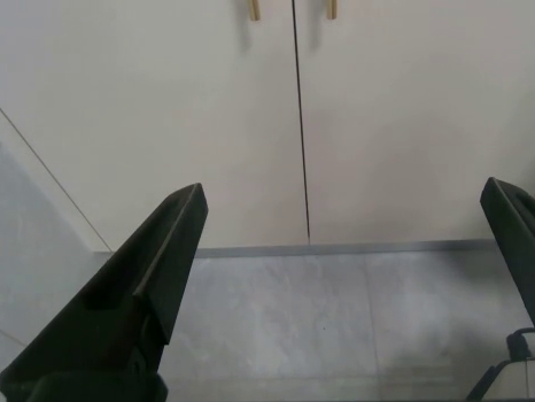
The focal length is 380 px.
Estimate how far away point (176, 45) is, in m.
0.417
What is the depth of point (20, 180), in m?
0.554
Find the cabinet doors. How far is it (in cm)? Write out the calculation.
Location: (296, 115)
Endpoints: (14, 124), (299, 124)
Span in pixels = 299 − 14 = 285 px
Actual span ≈ 36.8 cm
Depth = focal length × actual span / span in pixels = 380 × 36.8 / 285 = 49.1 cm
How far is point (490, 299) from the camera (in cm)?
77.4
